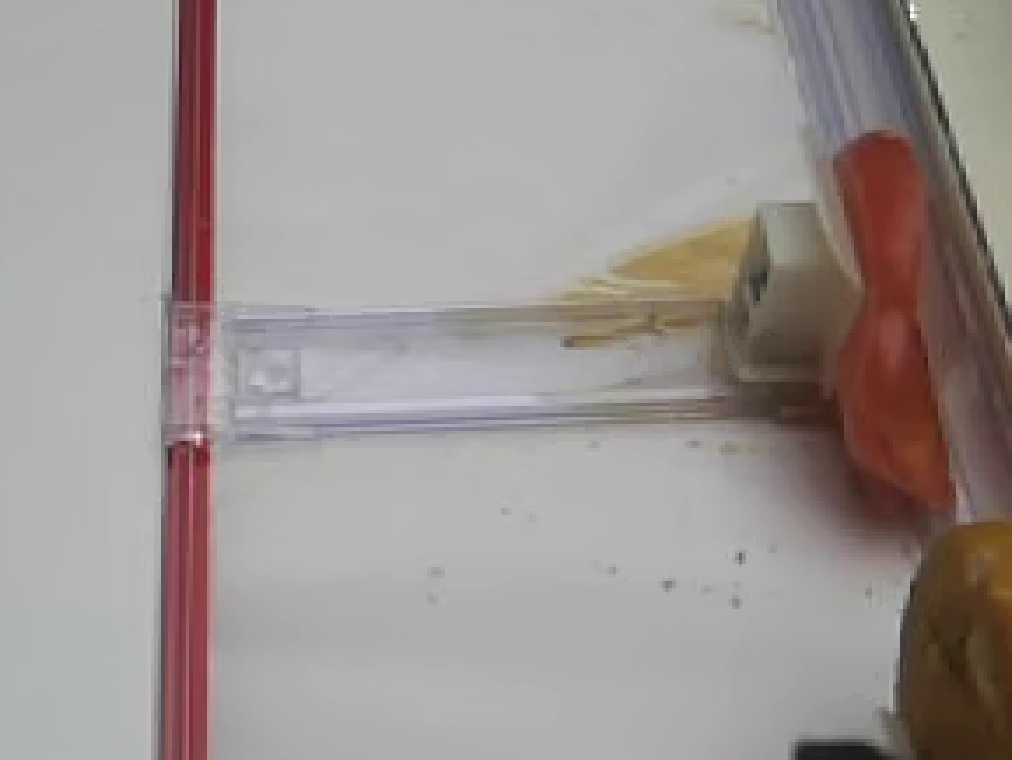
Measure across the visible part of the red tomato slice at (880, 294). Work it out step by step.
True size ≈ 8.0 cm
Opposite edges: (866, 134), (899, 490)
Size in pixels = √((899 − 866)² + (490 − 134)²) = 358 px
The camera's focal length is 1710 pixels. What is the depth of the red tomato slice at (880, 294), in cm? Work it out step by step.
Distance = focal length × true size / size in pixels = 1710 × 8.0 / 358 = 38.2 cm
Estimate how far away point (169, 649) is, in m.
0.370
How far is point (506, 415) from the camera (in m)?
0.401
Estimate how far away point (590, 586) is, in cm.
37.6
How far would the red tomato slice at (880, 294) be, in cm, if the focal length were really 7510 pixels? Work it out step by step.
Distance = focal length × true size / size in pixels = 7510 × 8.0 / 358 = 167.8 cm
